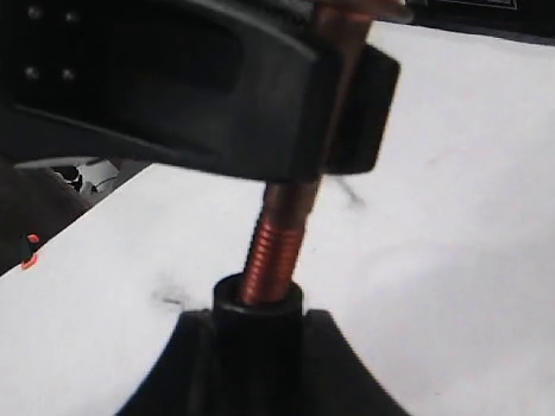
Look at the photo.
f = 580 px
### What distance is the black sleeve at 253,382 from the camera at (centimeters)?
It's 10.7 cm away.

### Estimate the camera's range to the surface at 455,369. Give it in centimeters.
Depth: 30.4 cm.

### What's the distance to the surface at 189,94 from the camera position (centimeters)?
Approximately 9.7 cm.

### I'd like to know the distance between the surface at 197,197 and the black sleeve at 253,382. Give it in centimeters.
It's about 43.2 cm.

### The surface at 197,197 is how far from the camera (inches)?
It's about 20.9 in away.

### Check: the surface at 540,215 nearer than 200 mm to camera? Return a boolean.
false

